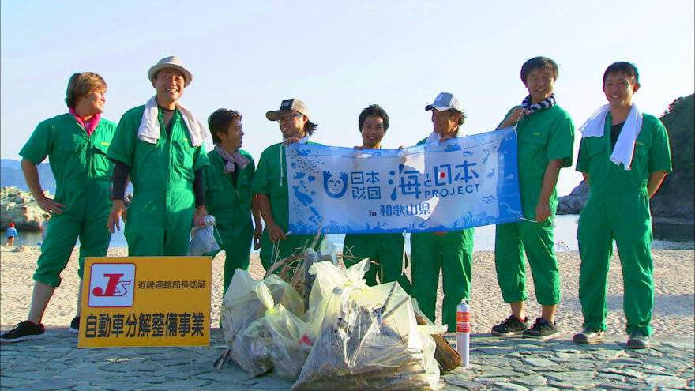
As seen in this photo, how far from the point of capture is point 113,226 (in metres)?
5.14

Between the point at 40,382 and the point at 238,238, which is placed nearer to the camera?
the point at 40,382

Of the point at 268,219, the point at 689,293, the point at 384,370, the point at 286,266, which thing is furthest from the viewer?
the point at 689,293

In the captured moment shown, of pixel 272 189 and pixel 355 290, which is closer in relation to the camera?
pixel 355 290

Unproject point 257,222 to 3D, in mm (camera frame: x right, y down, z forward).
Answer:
(-863, 258, 5910)

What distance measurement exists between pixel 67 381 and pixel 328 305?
1806 mm

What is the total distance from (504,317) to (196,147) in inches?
296

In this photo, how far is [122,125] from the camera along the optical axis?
506 centimetres

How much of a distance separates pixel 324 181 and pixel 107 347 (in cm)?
232

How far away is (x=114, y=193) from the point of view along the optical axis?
5.02 m

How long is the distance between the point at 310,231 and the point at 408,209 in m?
0.92

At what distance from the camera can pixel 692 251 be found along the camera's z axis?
1049 inches

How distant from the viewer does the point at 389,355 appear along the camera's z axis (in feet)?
11.5

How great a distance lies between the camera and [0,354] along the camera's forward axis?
4.70 metres

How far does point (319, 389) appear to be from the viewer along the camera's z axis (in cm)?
356

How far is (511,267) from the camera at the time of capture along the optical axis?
17.2ft

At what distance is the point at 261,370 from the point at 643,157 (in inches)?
132

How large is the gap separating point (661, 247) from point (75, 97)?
1259 inches

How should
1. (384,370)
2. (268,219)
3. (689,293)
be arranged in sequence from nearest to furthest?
(384,370) → (268,219) → (689,293)

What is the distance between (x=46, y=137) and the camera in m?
5.32

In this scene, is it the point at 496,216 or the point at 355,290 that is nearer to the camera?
the point at 355,290

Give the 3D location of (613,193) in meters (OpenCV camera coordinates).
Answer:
(2.12, -0.02, 4.89)

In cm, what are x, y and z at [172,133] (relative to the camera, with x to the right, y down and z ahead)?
(-145, -51, 510)
